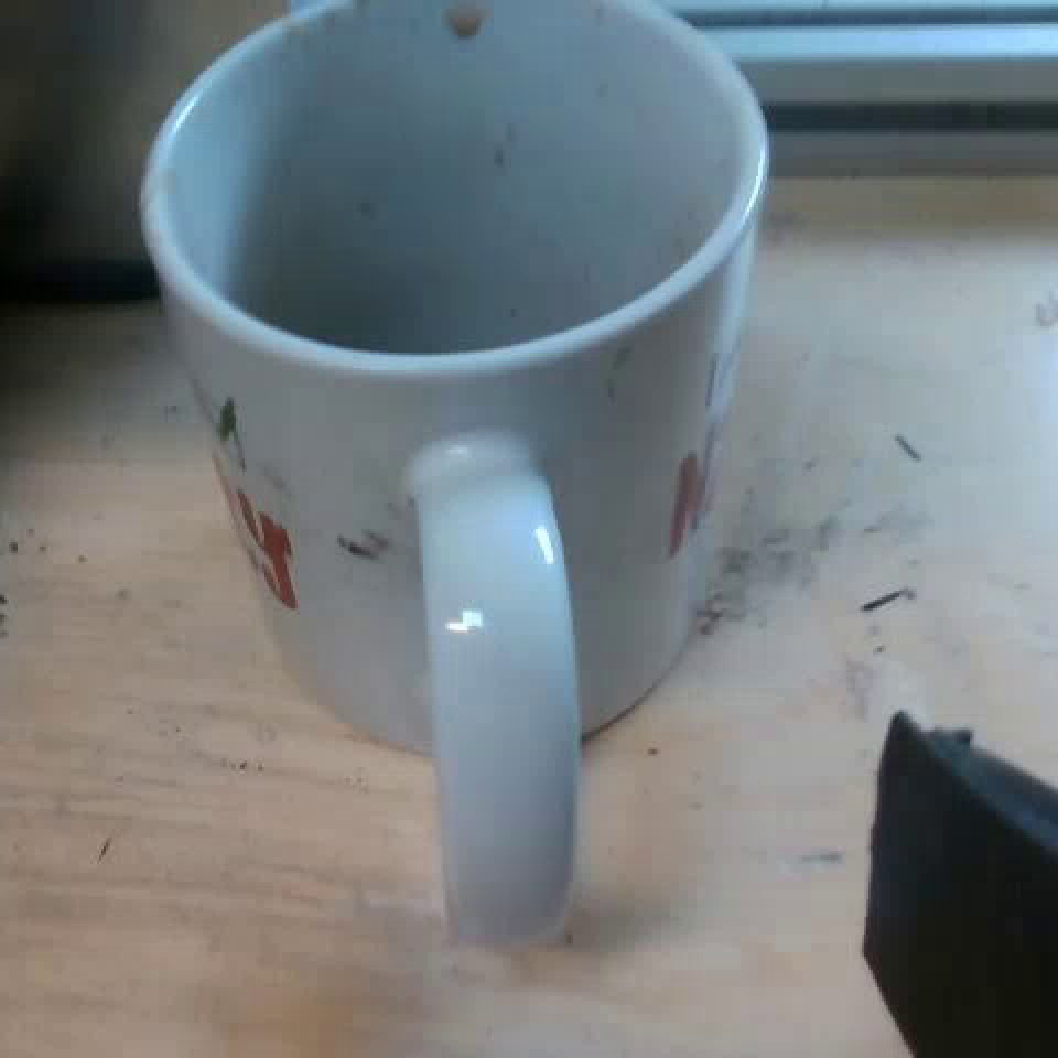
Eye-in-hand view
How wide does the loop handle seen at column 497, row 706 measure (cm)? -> 1.7 centimeters
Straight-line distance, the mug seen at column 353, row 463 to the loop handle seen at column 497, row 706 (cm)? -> 4.0 centimeters
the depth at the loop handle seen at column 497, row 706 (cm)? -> 15.6 centimeters
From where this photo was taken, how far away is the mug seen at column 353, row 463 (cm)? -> 17.6 centimeters
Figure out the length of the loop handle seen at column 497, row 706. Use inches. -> 2.6 inches
